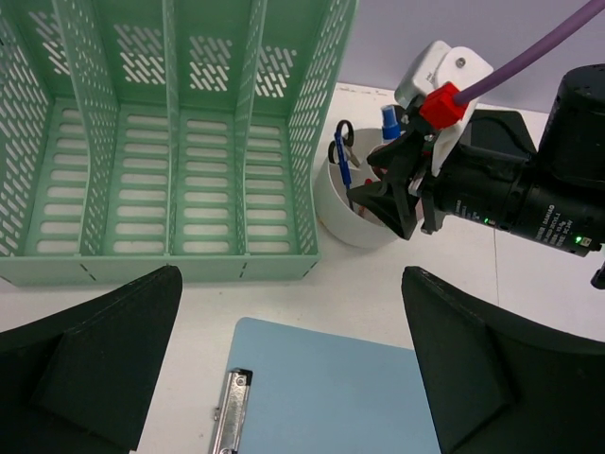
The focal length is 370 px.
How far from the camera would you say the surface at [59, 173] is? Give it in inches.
approximately 18.0 inches

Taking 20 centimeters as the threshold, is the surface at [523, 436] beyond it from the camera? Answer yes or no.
no

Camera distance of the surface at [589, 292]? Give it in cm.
approximately 60.1 centimeters

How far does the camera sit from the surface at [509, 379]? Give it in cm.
approximately 7.2 centimeters

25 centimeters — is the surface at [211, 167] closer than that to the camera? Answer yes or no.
no

